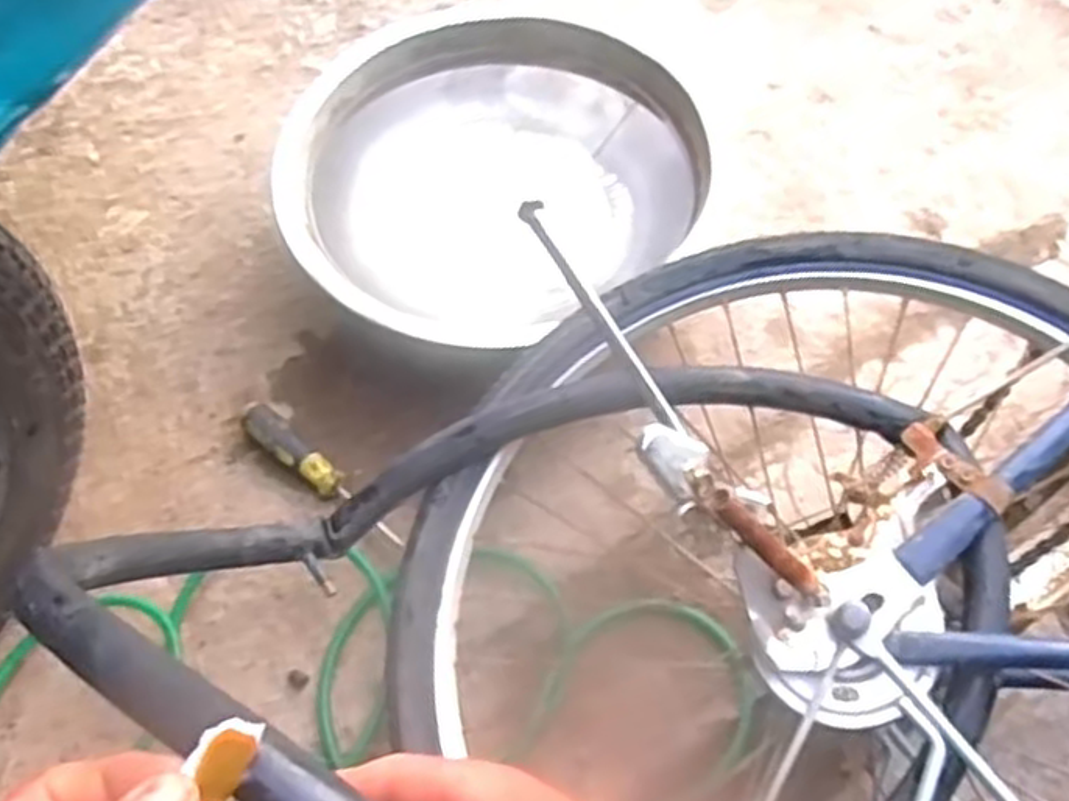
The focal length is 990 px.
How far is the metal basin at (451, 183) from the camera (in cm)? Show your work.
Edges: (270, 194), (710, 194)
Actual size ~ 39.5 cm
Size in the image = 710 - 270 = 440 px
Depth = focal length * actual size / size in the image = 990 * 39.5 / 440 = 88.9 cm
